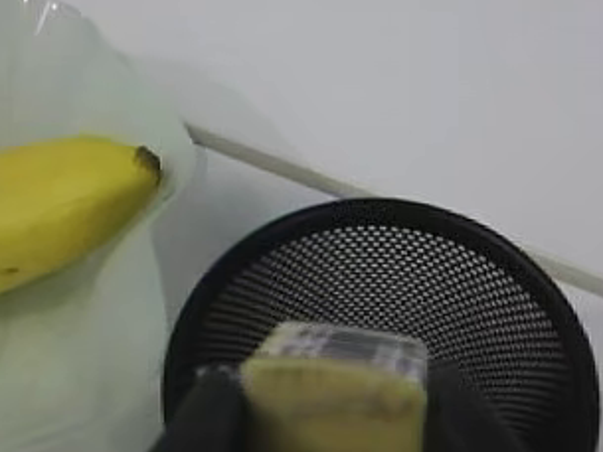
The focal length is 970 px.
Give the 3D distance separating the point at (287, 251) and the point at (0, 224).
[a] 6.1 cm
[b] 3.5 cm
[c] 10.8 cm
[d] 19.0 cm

c

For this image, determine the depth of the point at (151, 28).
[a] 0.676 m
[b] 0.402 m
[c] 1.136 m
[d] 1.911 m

b

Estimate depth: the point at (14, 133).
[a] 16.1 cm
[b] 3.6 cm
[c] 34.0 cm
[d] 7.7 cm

c

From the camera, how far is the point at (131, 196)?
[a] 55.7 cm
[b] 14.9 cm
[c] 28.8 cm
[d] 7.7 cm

c

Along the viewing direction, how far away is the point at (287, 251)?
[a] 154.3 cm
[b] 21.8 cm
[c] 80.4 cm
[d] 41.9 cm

b

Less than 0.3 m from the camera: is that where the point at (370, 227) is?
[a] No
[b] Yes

b

